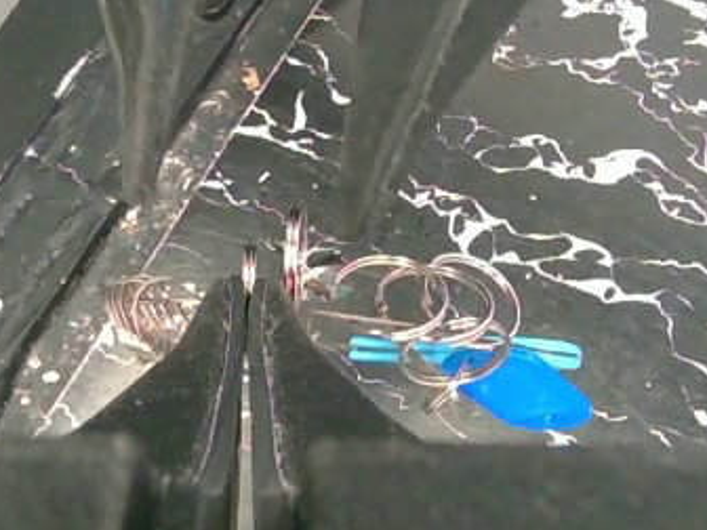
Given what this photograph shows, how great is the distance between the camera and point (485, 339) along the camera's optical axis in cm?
39.9

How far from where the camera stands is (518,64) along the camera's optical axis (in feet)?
1.42

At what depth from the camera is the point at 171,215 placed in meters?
0.41

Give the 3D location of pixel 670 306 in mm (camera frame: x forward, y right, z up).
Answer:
(404, 146, -18)

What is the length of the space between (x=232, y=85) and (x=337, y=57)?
58mm

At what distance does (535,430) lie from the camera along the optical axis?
1.283 ft

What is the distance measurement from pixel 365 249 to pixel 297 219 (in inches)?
1.42

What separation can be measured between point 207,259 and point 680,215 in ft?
0.76

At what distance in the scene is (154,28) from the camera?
0.14 metres

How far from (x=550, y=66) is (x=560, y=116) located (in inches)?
1.12

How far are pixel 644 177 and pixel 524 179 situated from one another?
5.8 cm

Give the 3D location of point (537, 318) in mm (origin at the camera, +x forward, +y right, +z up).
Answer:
(403, 85, -24)

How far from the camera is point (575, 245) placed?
0.41 m

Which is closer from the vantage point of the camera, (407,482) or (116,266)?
(407,482)

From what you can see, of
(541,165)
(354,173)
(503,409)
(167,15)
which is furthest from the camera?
(541,165)

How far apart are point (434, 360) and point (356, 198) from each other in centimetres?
22.3

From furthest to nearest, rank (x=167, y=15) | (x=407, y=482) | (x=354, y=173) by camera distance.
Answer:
(x=354, y=173) → (x=167, y=15) → (x=407, y=482)

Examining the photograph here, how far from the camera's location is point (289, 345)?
0.359 ft

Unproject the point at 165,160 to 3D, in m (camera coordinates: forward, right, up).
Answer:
(0.425, -0.099, 0.055)

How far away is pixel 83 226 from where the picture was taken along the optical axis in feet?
1.36

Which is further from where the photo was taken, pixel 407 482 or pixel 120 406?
pixel 120 406

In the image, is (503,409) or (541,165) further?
(541,165)

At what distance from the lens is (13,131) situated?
424mm
